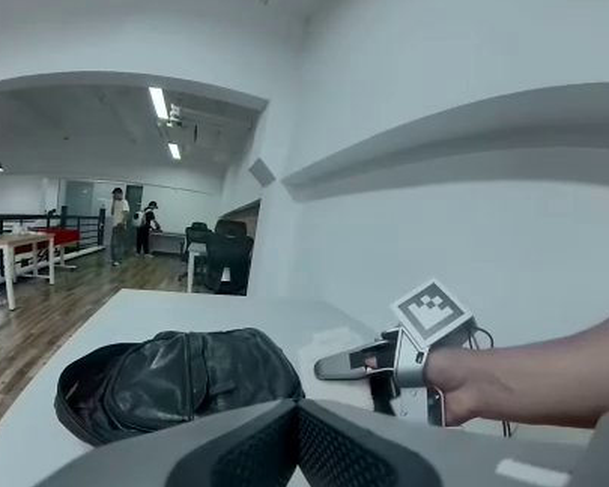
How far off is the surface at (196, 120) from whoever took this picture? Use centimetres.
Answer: 352.5 centimetres
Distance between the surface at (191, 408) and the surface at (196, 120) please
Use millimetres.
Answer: 4374 millimetres
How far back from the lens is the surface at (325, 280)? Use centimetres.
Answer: 126.9 centimetres
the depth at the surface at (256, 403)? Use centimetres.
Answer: 24.8 centimetres
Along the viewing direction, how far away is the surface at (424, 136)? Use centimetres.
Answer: 73.1 centimetres
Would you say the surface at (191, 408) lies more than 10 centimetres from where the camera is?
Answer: yes
